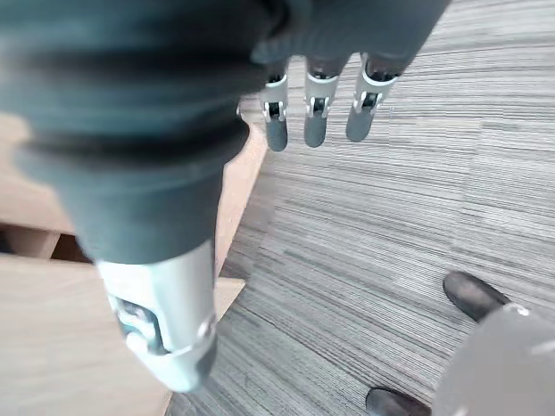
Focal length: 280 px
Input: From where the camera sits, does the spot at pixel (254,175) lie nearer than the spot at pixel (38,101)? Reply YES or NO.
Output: NO
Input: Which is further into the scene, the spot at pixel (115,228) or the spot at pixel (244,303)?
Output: the spot at pixel (244,303)
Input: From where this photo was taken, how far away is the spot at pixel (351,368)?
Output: 56.9 cm
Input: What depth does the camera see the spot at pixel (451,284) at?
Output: 51.4 cm
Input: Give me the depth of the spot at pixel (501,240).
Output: 50.9 cm
